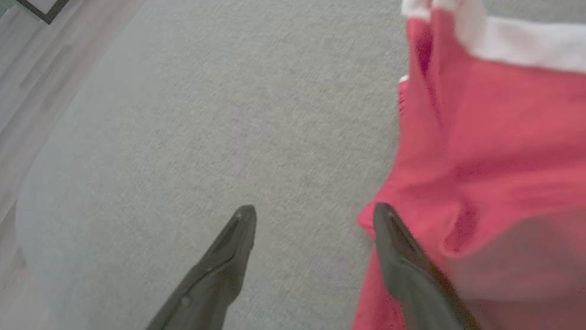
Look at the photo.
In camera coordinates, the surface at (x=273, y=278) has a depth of 16.1cm.
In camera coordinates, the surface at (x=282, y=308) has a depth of 15.2cm.
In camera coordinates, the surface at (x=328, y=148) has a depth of 17.7cm.
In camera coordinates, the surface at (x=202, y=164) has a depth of 22.6cm.
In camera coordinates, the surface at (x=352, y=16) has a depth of 21.8cm.
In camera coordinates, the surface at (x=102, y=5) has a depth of 165.7cm.
